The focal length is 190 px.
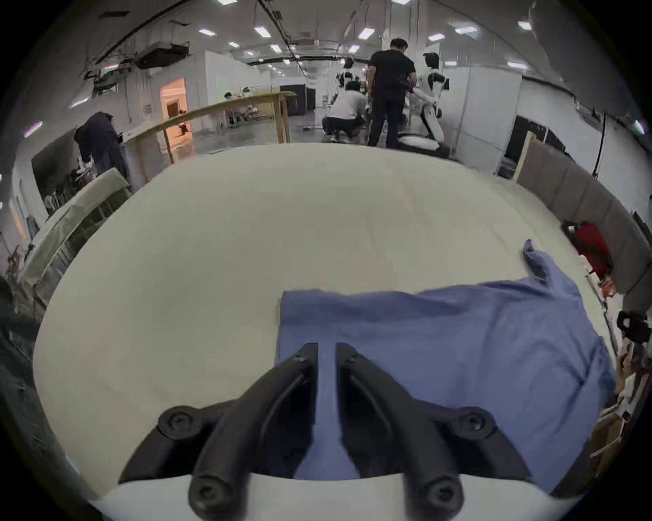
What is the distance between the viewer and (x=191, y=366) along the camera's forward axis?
0.14 meters

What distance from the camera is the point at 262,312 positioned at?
18.8 centimetres

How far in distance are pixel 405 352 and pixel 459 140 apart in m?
3.57

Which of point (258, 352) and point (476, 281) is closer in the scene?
point (258, 352)

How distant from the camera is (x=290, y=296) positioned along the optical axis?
0.649 ft

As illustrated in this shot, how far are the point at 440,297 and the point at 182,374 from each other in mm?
280

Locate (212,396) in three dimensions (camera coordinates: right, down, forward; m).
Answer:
(-0.100, 0.119, 0.123)

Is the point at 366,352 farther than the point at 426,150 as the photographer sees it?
No

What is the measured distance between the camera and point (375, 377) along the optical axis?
7.2cm

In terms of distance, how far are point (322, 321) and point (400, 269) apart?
0.402 ft

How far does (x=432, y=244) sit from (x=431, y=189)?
246 mm

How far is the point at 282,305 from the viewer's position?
192 millimetres

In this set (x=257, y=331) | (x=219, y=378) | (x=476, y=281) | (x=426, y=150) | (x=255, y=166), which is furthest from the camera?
(x=426, y=150)

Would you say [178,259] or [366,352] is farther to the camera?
[178,259]

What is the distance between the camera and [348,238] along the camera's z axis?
27.4 cm

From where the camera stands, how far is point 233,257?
9.63 inches

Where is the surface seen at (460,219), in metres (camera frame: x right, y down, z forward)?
(0.280, -0.087, 0.335)

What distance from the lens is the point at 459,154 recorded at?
2.34m

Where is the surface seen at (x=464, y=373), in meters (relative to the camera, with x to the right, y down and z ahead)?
(0.129, 0.106, 0.131)

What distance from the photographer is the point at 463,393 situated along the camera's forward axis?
11.9cm

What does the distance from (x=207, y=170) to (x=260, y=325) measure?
2.036 feet

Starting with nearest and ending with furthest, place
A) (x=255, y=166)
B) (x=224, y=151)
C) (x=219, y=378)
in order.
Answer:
1. (x=219, y=378)
2. (x=255, y=166)
3. (x=224, y=151)

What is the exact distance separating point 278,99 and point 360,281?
160.9cm
